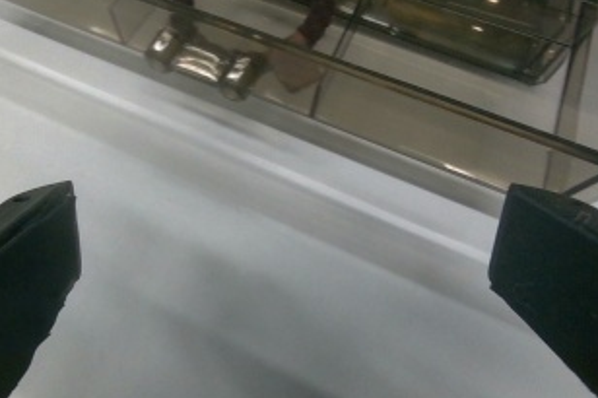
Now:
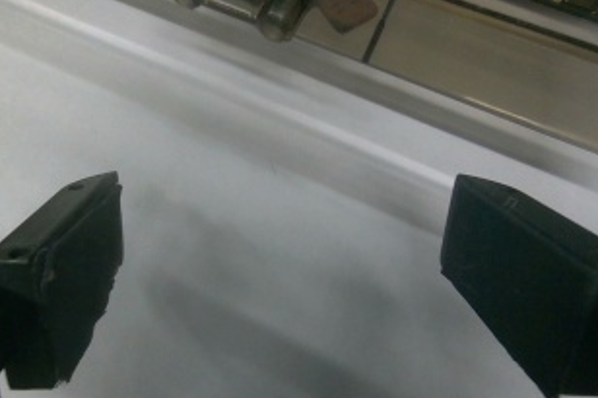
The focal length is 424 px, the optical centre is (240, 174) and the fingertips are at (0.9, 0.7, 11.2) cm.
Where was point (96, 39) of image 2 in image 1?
[87, 96]
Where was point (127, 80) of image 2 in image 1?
[111, 129]
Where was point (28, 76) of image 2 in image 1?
[26, 127]
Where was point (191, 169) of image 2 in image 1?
[166, 207]
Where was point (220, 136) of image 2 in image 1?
[191, 179]
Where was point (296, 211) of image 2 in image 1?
[258, 246]
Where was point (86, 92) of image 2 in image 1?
[76, 140]
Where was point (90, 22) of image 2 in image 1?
[82, 81]
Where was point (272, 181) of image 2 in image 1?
[237, 218]
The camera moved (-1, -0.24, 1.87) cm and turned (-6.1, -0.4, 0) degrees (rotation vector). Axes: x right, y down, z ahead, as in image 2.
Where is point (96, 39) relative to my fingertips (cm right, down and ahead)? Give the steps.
In image 1: (87, 96)
Lens distortion: small, but the point shifts too little to triangulate reliably
Depth by eye ~ 14.9 cm
Right of the camera = (x - centre x) * depth / focal length = (96 - 240) * 14.9 / 424 = -5.1 cm
Down from the camera = (y - centre y) * depth / focal length = (39 - 174) * 14.9 / 424 = -4.7 cm
Offset = (right, down, depth) - fingertips = (-5.1, -4.7, 14.9) - (0.9, 0.7, 11.2) = (-6.0, -5.4, 3.7) cm
Is that point where the fingertips would close? no
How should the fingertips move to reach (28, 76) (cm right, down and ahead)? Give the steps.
In image 1: (26, 127)
Lens distortion: small
With the camera's turn undone = (26, 127) rotated by (6.1, 0.4, 0) degrees = (26, 81)
Parallax in y = 81 - 76 = 5 px, too small to triangulate
Depth by eye ~ 14.2 cm
Right of the camera = (x - centre x) * depth / focal length = (28 - 240) * 14.2 / 424 = -7.1 cm
Down from the camera = (y - centre y) * depth / focal length = (76 - 174) * 14.2 / 424 = -3.3 cm
Offset = (right, down, depth) - fingertips = (-7.1, -3.3, 14.2) - (0.9, 0.7, 11.2) = (-8.0, -4.0, 3.0) cm
Is that point where the fingertips would close? no
